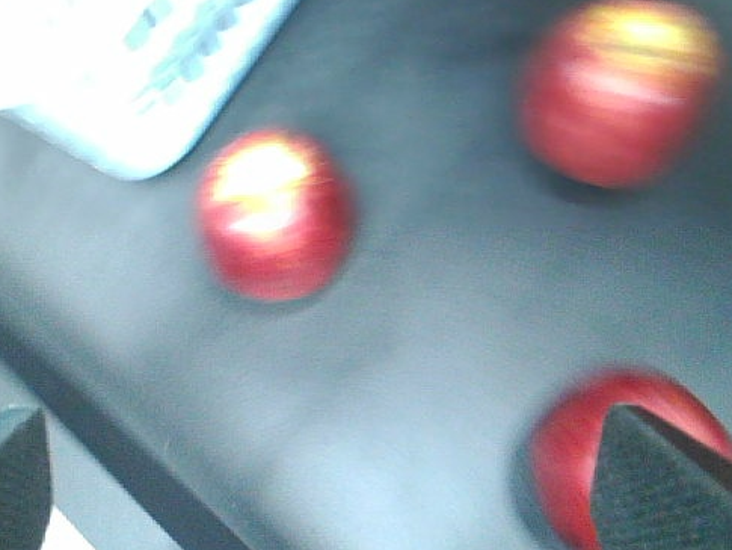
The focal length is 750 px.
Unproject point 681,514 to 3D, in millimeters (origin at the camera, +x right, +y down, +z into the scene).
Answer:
(40, 31, 99)

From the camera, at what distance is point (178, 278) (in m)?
0.38

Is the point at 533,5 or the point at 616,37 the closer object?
the point at 616,37

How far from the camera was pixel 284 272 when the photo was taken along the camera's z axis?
31.3cm

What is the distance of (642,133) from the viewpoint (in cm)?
31.4

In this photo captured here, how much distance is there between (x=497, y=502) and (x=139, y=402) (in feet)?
0.57

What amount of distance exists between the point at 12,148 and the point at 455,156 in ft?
0.79

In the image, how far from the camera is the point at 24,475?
0.11 m

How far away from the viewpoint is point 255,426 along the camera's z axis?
0.36 metres

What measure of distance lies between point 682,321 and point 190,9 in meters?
0.26

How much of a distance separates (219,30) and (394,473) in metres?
0.22

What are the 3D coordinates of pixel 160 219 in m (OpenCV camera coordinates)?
(-0.107, -0.029, 0.388)

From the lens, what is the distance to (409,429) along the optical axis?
1.152 ft

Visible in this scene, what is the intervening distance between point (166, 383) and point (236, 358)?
36 mm

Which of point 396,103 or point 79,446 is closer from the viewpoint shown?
point 79,446

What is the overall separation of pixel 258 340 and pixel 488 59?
189 mm

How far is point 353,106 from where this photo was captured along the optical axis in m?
0.40

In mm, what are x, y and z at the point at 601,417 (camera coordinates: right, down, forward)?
(91, 55, 297)

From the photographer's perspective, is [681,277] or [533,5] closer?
[681,277]

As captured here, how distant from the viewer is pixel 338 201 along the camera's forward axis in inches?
12.36

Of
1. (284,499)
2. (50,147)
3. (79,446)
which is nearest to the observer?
(79,446)

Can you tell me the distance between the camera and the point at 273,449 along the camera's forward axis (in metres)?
0.35

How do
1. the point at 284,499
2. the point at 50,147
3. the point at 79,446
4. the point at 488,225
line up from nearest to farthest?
1. the point at 79,446
2. the point at 284,499
3. the point at 488,225
4. the point at 50,147
